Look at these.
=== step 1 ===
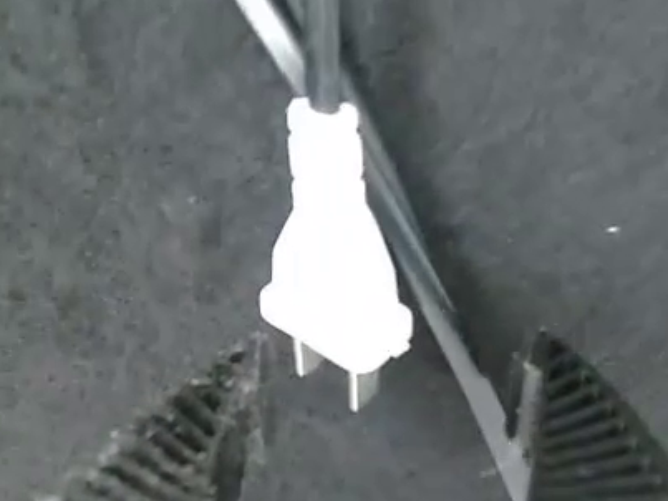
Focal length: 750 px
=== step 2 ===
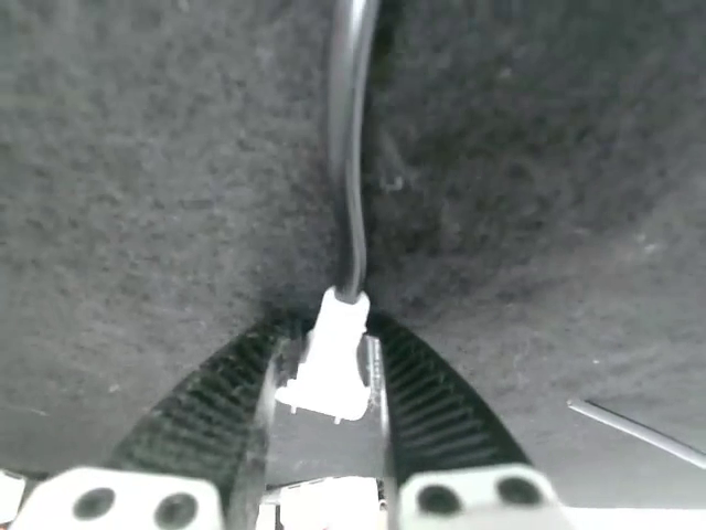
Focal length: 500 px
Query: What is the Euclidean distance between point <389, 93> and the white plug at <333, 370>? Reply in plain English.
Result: Measured in 3D, the distance from point <389, 93> to the white plug at <333, 370> is 7.0 centimeters.
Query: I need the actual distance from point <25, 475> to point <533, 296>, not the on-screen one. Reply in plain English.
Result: Point <25, 475> and point <533, 296> are 22.7 centimeters apart.
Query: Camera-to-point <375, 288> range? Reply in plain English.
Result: From the viewpoint of this photo, point <375, 288> is 10.5 centimeters away.
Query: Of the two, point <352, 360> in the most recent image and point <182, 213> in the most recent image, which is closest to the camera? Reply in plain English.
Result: Between point <352, 360> in the most recent image and point <182, 213> in the most recent image, the one that comes first in depth is point <182, 213> in the most recent image.
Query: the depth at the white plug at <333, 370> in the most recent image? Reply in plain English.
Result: The range from the camera to the white plug at <333, 370> in the most recent image is 11.6 centimeters.
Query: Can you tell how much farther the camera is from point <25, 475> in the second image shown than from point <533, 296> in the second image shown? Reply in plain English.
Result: Measured from the camera, point <25, 475> in the second image shown sits behind point <533, 296> in the second image shown by 10.8 centimeters.
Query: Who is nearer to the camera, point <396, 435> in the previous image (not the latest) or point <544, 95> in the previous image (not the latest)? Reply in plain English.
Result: Depth-wise, of point <396, 435> in the previous image (not the latest) and point <544, 95> in the previous image (not the latest), the nearer is point <544, 95> in the previous image (not the latest).
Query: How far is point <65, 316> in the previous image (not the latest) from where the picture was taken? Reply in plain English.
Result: The camera is separated from point <65, 316> in the previous image (not the latest) by 14.1 centimeters.
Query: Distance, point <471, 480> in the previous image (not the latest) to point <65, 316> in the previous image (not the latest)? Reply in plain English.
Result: In the real scene, point <471, 480> in the previous image (not the latest) and point <65, 316> in the previous image (not the latest) are separated by 8.6 centimeters, point to point.
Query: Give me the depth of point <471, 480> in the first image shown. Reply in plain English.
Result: From where the picture was taken, point <471, 480> in the first image shown is about 15.2 centimeters away.
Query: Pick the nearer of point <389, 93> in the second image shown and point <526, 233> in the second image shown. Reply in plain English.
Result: Measured from the camera, the closer of point <389, 93> in the second image shown and point <526, 233> in the second image shown is point <389, 93> in the second image shown.
